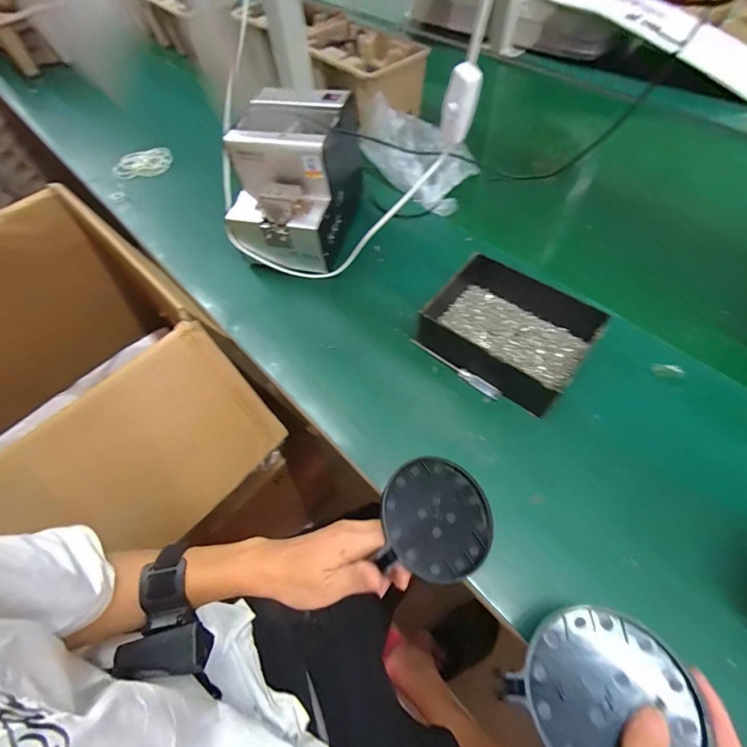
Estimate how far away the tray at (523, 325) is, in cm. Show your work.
Opposite edges: (438, 291), (576, 372)
Actual size: about 18.1 cm
Size in the image = sqrt((576 - 438)^2 + (372 - 291)^2) = 160 px
Focal length: about 390 px
Depth = focal length * actual size / size in the image = 390 * 18.1 / 160 = 44.1 cm
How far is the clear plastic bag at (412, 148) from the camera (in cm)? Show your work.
Opposite edges: (372, 100), (478, 174)
Actual size: about 18.9 cm
Size in the image = sqrt((478 - 372)^2 + (174 - 100)^2) = 129 px
Depth = focal length * actual size / size in the image = 390 * 18.9 / 129 = 57.1 cm
